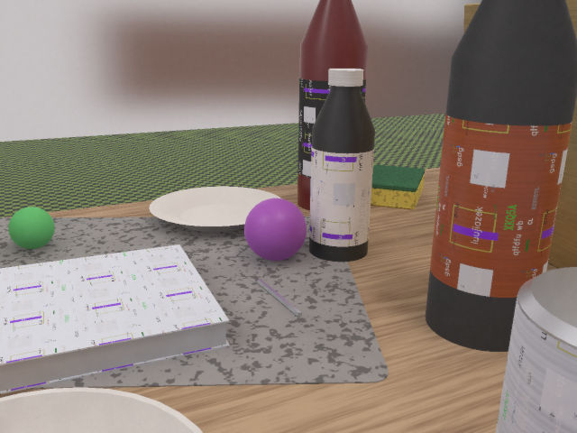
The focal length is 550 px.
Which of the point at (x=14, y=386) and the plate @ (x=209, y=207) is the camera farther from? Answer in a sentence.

My answer is the plate @ (x=209, y=207).

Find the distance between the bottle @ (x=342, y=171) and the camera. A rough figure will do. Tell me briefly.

0.48 meters or so.

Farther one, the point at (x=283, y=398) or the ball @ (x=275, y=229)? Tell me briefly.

The ball @ (x=275, y=229), I'd say.

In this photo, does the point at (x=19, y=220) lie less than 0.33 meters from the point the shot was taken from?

no

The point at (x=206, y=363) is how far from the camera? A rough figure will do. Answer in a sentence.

The point at (x=206, y=363) sits about 0.35 meters away.

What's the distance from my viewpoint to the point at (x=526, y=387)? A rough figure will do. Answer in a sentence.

It's roughly 0.20 meters from the lens.

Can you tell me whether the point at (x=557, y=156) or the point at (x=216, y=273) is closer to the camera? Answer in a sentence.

Pretty sure it's the point at (x=557, y=156).

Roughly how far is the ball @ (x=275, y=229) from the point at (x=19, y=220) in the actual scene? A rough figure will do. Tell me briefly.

Just about 0.24 meters.

